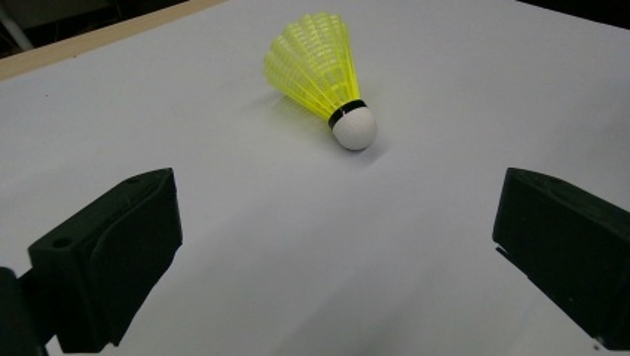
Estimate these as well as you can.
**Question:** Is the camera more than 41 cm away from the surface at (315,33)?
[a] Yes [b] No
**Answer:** [b]

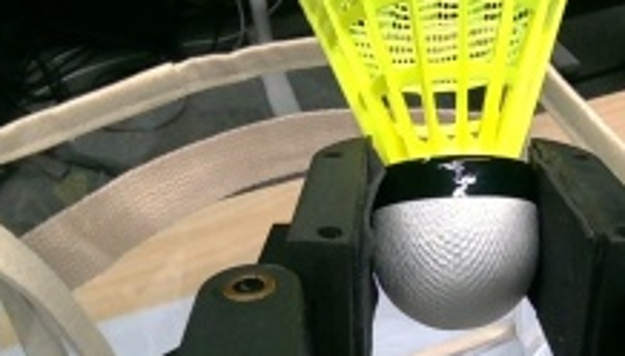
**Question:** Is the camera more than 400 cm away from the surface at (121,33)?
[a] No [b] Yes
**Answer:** [a]

